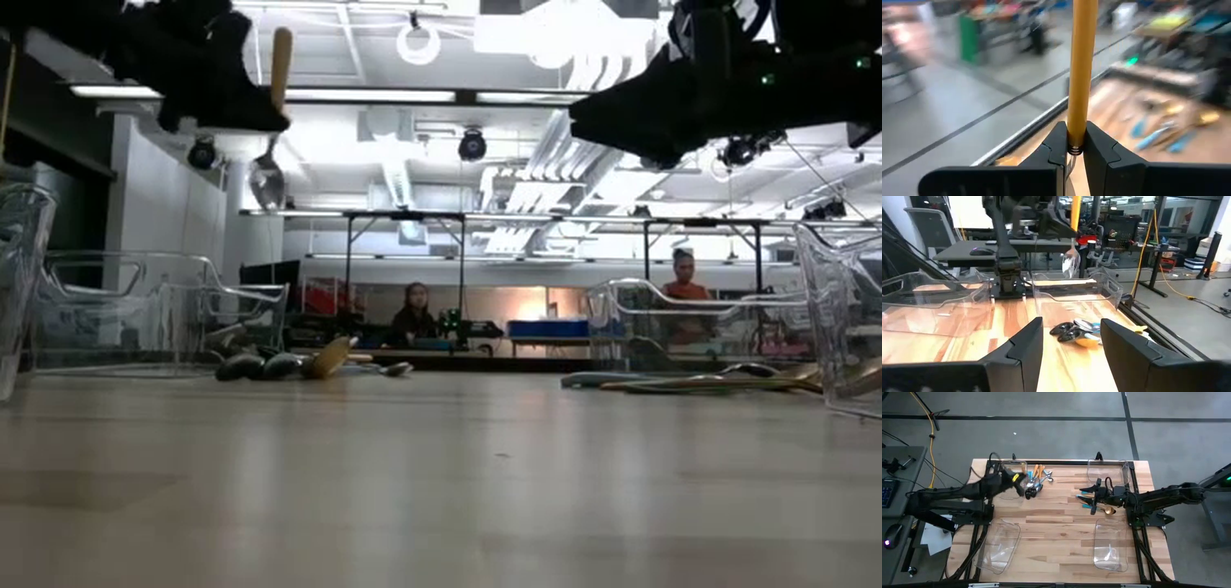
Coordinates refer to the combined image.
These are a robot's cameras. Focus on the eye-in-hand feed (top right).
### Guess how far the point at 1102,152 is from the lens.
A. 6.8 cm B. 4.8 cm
A.

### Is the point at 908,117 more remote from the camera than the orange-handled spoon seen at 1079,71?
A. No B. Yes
B.

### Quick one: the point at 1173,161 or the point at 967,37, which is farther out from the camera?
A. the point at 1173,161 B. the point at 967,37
B.

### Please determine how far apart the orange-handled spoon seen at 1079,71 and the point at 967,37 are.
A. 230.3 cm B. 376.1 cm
B.

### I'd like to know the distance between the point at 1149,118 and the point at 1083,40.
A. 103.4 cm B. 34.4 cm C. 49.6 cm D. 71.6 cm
C.

